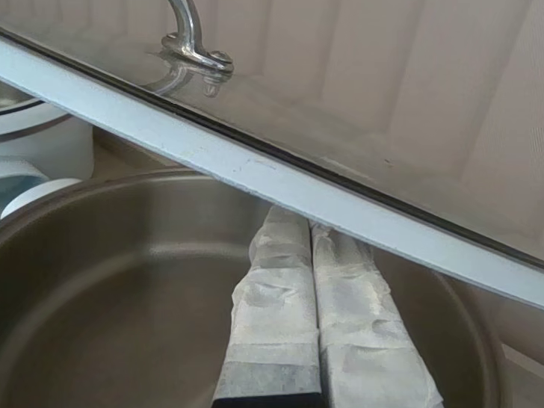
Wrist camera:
Input: Depth of point 13,236 from the viewer in cm?
Output: The depth is 31.6 cm.
Input: Check: point 60,214 nearer than 63 cm to camera? Yes or no?
Output: Yes.
Input: How far back from the lens is point 468,342 in cm?
Output: 28.8 cm.
Input: Which is closest to the camera between point 525,66 and point 281,7?
Output: Point 525,66, by the look of it.
Input: Say whether point 178,344 is located less than 90 cm from the camera that shot this. Yes or no?
Output: Yes.
Input: What is the distance between the camera and point 54,384 in cm?
Output: Roughly 31.0 cm from the viewpoint.
